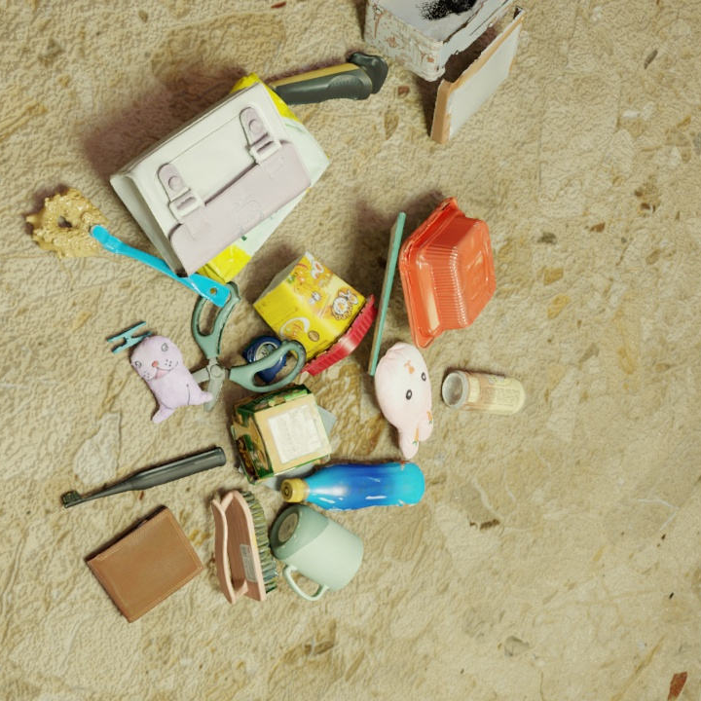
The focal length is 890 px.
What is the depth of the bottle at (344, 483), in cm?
121.9
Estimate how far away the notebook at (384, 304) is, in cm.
119.3
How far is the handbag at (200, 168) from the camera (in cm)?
102.9
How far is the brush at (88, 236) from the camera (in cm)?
106.6
